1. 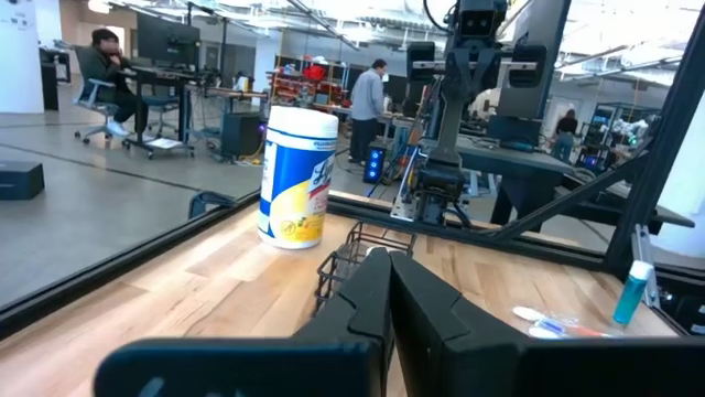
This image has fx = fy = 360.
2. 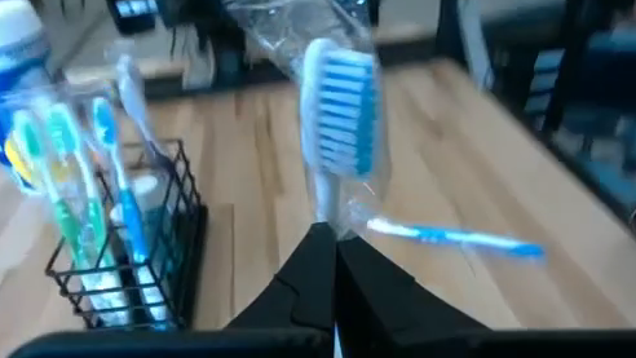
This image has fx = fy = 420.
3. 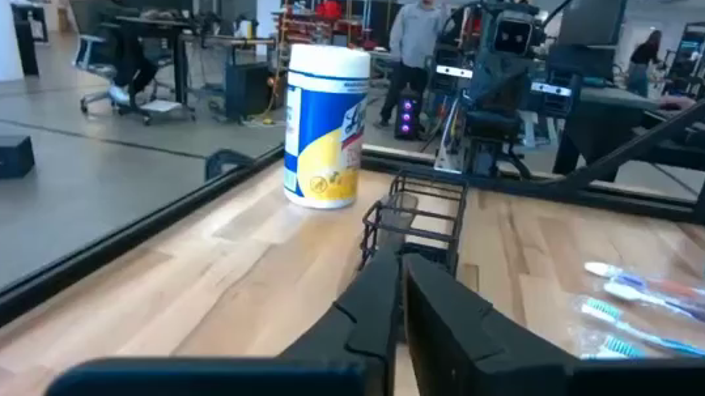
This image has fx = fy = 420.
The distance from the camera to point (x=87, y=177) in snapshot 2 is 10.7 inches.
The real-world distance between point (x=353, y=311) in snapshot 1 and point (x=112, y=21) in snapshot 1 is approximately 242.8 inches.
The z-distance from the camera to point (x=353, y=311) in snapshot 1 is 2.7 inches.
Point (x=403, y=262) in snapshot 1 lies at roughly 3.8 inches from the camera.
